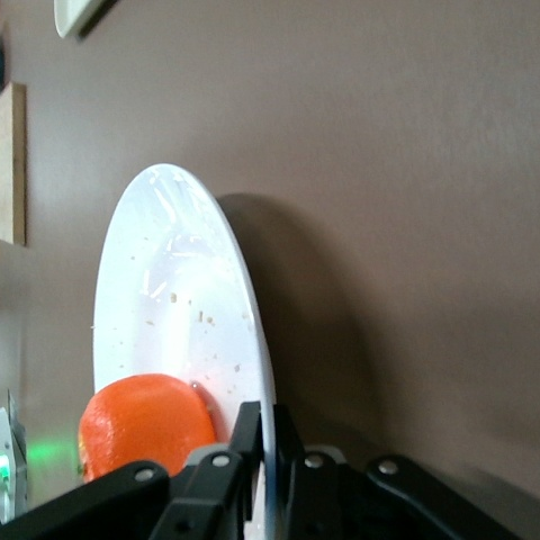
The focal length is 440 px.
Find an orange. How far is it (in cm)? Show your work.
Position in the image: (145, 416)
Edges: (79, 430), (210, 421)
Size in the image = sqrt((210 - 79)^2 + (430 - 421)^2) = 131 px
Physical size: about 6.0 cm
Depth = focal length * physical size / size in the image = 440 * 6.0 / 131 = 20.2 cm
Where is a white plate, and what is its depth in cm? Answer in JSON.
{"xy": [176, 304], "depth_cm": 25.4}
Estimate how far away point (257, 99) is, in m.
0.213
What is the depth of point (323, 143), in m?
0.180
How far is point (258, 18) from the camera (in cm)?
21.1
